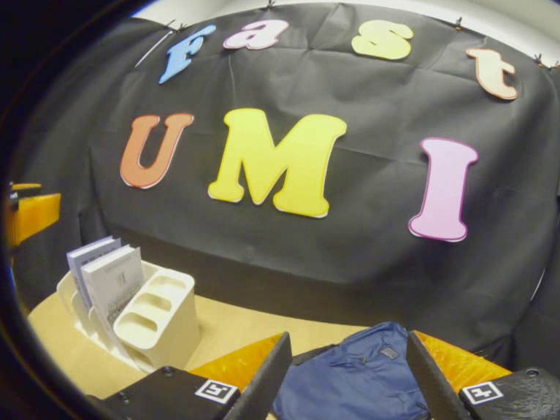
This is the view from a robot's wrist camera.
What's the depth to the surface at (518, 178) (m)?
~0.457 meters

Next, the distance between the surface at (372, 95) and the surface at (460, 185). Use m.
~0.391 meters

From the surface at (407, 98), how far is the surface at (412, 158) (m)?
~0.223 meters

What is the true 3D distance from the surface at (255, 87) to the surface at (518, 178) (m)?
~0.890 meters

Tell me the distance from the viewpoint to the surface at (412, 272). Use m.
~0.553 meters

